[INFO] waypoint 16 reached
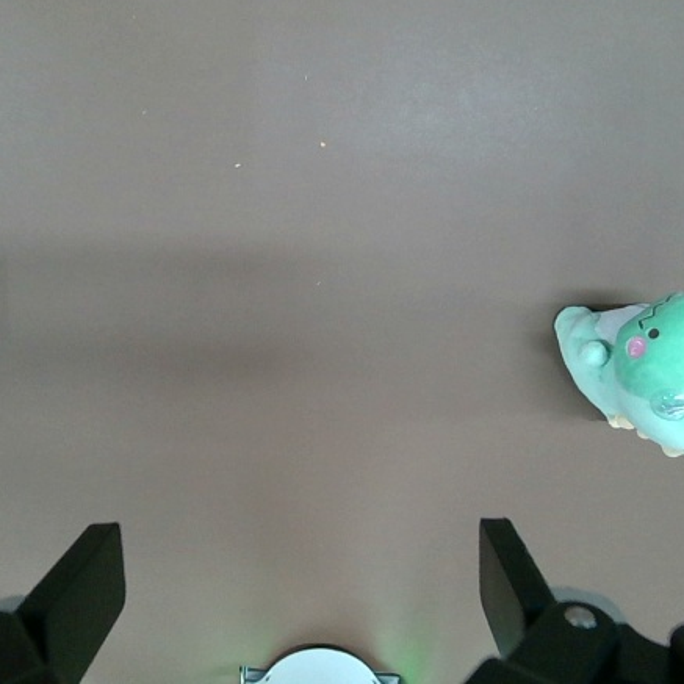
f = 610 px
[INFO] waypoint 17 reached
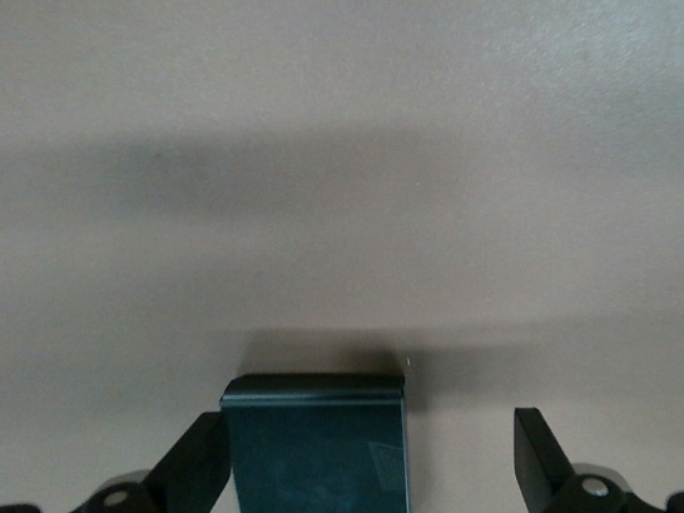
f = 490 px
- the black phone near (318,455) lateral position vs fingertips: 22 mm to the left.
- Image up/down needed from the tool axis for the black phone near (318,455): Down.
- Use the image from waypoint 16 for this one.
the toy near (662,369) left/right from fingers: 256 mm to the right.
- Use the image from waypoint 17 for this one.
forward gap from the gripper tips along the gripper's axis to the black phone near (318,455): 22 mm.
